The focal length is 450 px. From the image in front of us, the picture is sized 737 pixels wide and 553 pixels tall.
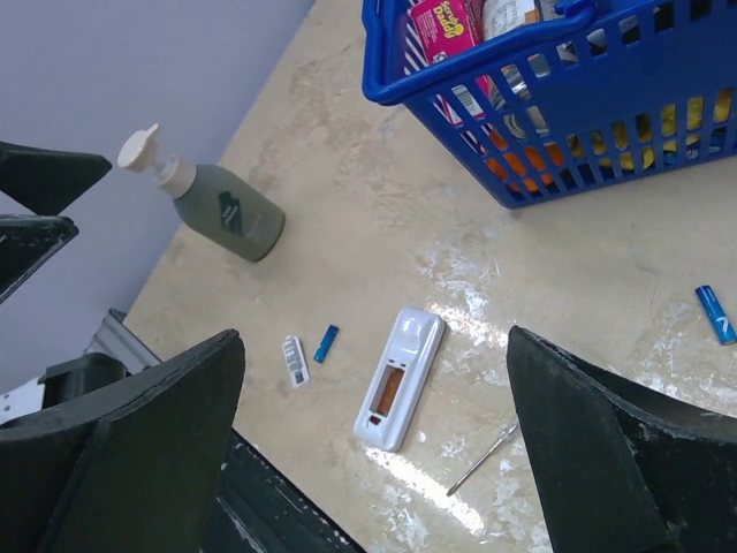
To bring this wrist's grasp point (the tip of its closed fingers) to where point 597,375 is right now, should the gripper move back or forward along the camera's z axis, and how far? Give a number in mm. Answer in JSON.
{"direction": "back", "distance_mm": 48}

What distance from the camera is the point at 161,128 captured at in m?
0.741

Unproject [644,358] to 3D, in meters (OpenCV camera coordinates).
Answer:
(0.197, 0.056, 0.332)

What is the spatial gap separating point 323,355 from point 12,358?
1.789 ft

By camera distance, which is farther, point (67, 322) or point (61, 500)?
point (67, 322)

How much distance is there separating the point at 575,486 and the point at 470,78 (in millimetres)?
237

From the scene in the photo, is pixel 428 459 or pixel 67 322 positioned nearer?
pixel 428 459

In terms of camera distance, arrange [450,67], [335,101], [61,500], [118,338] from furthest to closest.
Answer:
[118,338] → [335,101] → [450,67] → [61,500]

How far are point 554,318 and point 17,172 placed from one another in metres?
0.429

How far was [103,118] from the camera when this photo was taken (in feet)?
2.225

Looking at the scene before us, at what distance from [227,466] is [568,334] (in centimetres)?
38.4

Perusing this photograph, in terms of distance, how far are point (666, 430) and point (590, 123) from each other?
30.2cm

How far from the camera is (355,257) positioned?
52.8 cm

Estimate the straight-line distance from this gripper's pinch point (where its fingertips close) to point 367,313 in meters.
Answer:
0.336

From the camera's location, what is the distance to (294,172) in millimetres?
658

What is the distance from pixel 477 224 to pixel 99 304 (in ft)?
2.137

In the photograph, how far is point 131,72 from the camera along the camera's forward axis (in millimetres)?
686

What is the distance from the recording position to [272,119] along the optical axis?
0.749 metres

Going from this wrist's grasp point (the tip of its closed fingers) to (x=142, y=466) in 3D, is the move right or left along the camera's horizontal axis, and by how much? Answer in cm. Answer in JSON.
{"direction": "left", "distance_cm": 4.3}

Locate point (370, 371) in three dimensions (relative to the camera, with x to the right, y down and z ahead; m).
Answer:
(-0.007, 0.088, 0.456)

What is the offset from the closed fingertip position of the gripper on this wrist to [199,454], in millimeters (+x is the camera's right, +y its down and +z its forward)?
(-43, 24, -38)

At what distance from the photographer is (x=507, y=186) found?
403mm

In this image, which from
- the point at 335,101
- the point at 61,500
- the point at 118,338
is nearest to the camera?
the point at 61,500

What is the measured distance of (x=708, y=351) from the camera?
31.3 centimetres

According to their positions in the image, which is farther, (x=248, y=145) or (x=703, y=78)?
(x=248, y=145)

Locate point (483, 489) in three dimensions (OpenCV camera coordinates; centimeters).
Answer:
(8.4, 16.3, 35.7)

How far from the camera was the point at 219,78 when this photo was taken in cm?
78.3
